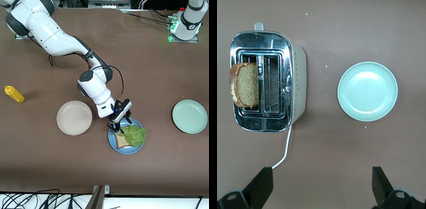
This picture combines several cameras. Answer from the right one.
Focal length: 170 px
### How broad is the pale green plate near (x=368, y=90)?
Around 0.20 metres.

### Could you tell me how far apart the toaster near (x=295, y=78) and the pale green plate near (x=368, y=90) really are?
Around 0.26 metres.

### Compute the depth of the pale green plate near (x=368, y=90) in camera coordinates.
Around 0.57 metres.

